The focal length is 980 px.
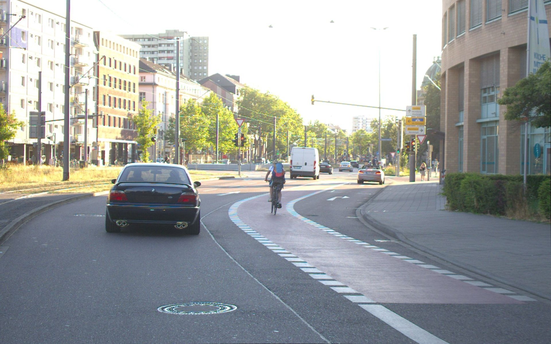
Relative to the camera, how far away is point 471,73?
5593cm

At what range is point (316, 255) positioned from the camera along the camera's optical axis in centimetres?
1514

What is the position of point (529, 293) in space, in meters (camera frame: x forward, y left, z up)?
(11.48, -2.98, -1.45)

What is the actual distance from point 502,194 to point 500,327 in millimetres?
17131

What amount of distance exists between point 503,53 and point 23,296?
41934 mm

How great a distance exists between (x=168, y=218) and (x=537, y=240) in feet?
22.9

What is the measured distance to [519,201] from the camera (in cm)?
2441

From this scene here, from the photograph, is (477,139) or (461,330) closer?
(461,330)

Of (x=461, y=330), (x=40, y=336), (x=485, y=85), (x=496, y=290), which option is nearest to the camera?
(x=40, y=336)

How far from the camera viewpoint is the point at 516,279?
1274 centimetres

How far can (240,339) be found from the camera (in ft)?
26.4

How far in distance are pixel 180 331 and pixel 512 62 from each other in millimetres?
40556

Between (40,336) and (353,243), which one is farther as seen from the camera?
(353,243)

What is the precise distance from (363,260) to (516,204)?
36.4 ft

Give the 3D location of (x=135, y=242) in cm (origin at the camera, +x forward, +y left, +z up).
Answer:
(1685, 237, -125)

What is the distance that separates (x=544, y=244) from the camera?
17.8m

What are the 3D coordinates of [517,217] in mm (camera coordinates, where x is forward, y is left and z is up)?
(23973, -5939, -1190)

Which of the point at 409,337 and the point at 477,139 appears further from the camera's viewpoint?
the point at 477,139

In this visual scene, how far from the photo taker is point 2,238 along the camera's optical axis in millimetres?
15359

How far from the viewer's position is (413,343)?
7962mm

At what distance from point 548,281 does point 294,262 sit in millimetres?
3571

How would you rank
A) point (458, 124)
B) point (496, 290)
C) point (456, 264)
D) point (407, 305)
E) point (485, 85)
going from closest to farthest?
point (407, 305) → point (496, 290) → point (456, 264) → point (485, 85) → point (458, 124)

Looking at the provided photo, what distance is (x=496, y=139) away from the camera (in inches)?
1994
